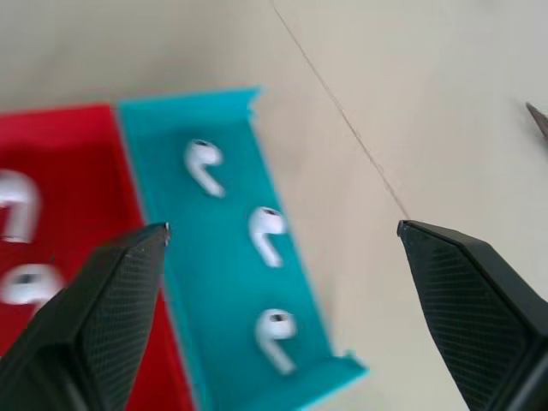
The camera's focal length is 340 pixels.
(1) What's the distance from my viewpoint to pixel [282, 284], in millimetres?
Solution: 206 millimetres
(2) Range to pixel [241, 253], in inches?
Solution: 8.1 inches
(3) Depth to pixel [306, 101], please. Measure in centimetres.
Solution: 27.1 centimetres
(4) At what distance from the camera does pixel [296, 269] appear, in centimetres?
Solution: 21.3 centimetres
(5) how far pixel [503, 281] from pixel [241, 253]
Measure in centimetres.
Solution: 15.5 centimetres
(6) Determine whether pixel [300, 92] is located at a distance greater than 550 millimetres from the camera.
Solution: No
